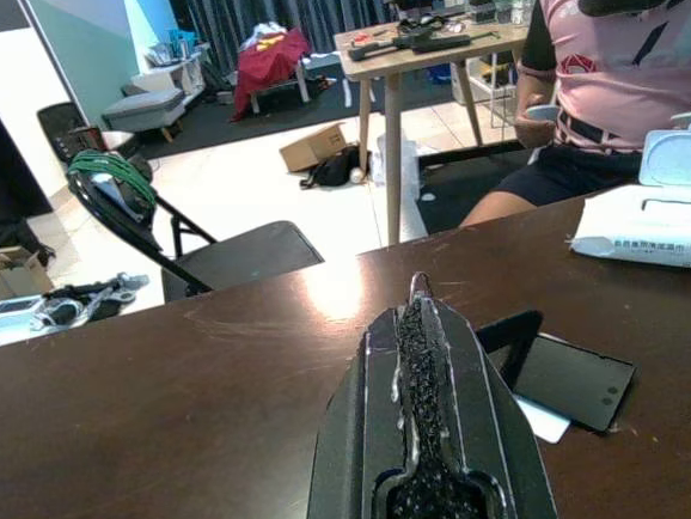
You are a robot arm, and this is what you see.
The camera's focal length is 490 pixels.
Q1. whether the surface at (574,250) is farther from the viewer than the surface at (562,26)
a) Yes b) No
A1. b

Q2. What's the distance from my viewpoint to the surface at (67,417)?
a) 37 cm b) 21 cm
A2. a

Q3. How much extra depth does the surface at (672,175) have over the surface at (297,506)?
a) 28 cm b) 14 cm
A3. b

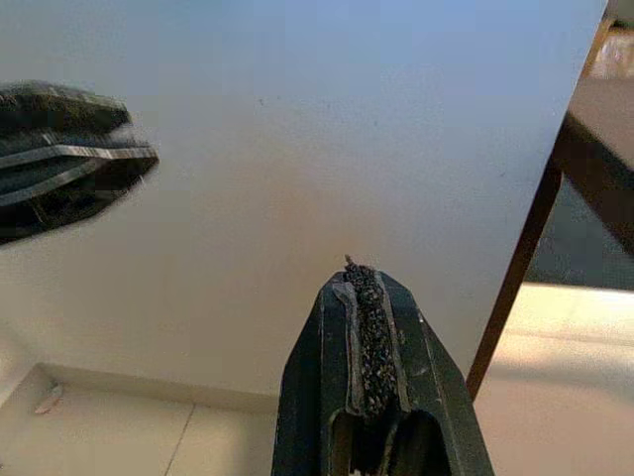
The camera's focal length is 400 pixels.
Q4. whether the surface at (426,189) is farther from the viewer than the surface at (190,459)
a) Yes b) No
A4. b

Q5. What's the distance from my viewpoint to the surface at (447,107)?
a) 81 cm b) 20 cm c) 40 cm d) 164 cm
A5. c

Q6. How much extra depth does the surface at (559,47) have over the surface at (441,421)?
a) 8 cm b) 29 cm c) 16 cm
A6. b

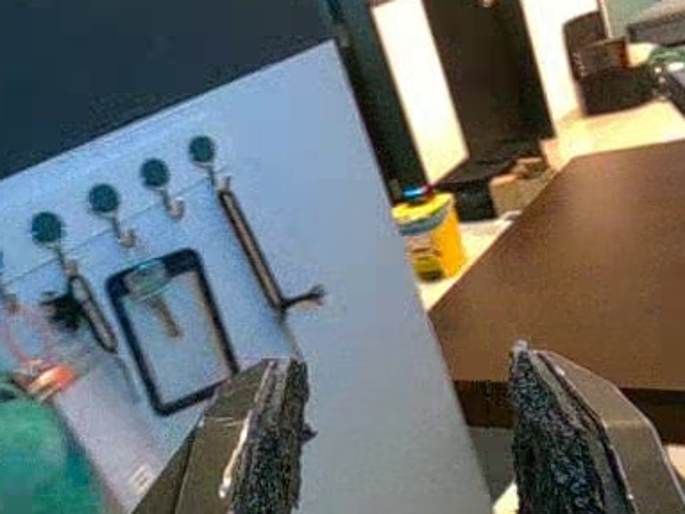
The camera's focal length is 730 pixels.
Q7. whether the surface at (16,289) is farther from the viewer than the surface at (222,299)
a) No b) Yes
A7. a

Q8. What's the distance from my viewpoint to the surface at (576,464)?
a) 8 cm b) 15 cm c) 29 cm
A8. a

